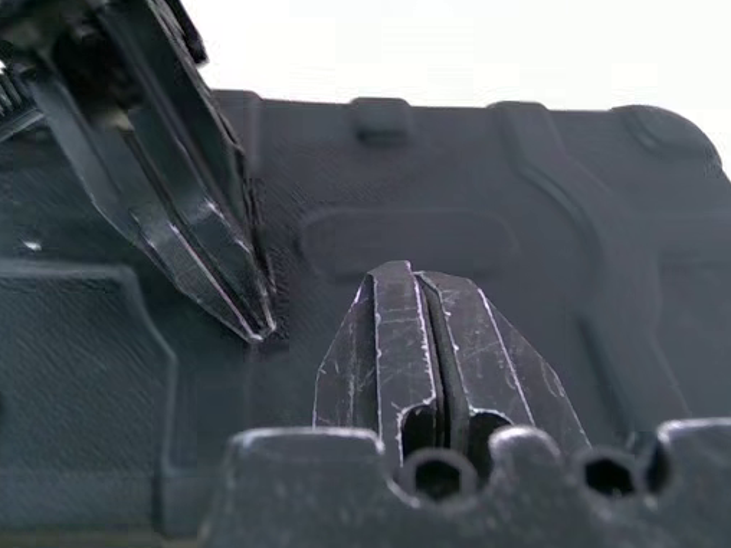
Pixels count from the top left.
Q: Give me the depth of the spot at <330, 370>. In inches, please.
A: 2.9 inches
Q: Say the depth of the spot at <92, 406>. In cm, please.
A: 11.7 centimetres
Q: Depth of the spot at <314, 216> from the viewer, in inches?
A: 6.1 inches
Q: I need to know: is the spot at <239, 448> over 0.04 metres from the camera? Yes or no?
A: Yes
